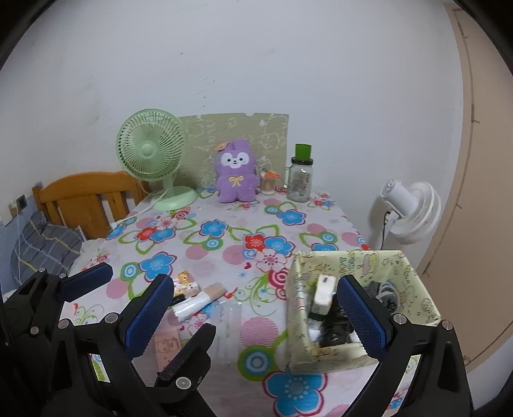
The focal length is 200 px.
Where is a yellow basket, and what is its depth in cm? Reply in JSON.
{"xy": [367, 265], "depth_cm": 27.7}
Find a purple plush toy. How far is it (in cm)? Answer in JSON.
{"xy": [237, 181], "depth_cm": 61.4}
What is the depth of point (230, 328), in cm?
26.9
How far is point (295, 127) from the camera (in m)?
0.66
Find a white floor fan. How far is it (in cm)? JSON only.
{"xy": [416, 206], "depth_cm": 59.7}
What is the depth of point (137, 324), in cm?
6.4
